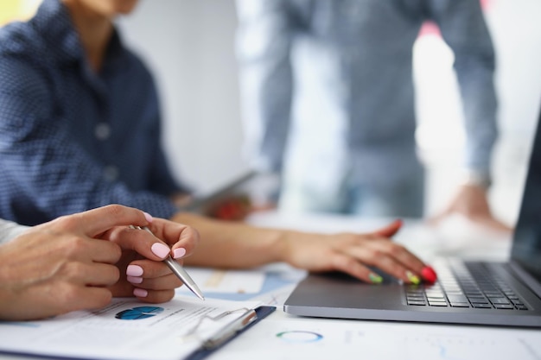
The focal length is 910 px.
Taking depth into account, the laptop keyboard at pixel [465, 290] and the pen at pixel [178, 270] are 29 centimeters apart.
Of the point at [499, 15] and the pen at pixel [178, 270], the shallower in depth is the pen at pixel [178, 270].
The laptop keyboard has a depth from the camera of 91 centimeters.
